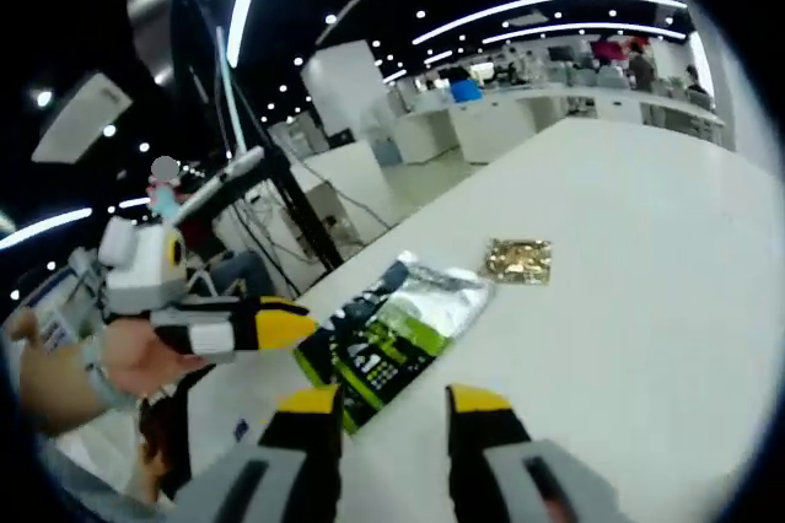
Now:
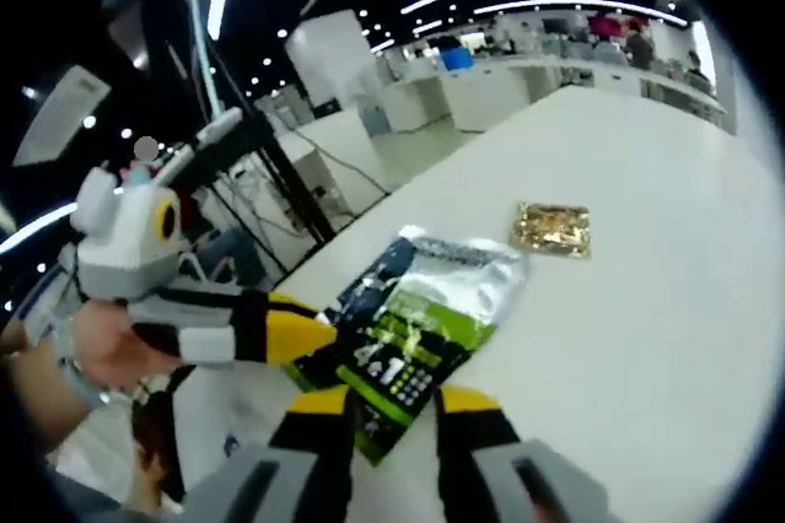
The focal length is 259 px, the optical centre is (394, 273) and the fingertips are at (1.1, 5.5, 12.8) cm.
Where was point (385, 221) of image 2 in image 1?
[384, 254]
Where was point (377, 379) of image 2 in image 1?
[359, 369]
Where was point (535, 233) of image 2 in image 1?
[500, 265]
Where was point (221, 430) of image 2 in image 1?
[232, 419]
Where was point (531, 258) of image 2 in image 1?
[494, 286]
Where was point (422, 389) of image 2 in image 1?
[389, 378]
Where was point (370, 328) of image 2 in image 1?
[362, 331]
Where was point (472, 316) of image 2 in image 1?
[437, 329]
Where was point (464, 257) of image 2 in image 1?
[442, 283]
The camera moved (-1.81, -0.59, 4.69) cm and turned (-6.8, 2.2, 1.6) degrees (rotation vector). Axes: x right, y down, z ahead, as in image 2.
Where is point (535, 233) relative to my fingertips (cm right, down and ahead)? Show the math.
Match in image 1: (500, 265)
Lens distortion: too large to triangulate
Depth: about 17.3 cm
Right of the camera: about 10.6 cm
Down from the camera: about -3.0 cm
From the fingertips = (right, down, depth) - fingertips = (10.6, -3.0, 17.3) - (1.1, 5.5, 12.8) = (9.5, -8.5, 4.5) cm
Is that point where the fingertips would close? no
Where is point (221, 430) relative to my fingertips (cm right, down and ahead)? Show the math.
Match in image 1: (232, 419)
Lens distortion: too large to triangulate
Depth: about 14.3 cm
Right of the camera: about -13.8 cm
Down from the camera: about 12.6 cm
From the fingertips = (right, down, depth) - fingertips = (-13.8, 12.6, 14.3) - (1.1, 5.5, 12.8) = (-14.9, 7.1, 1.5) cm
Is that point where the fingertips would close? no
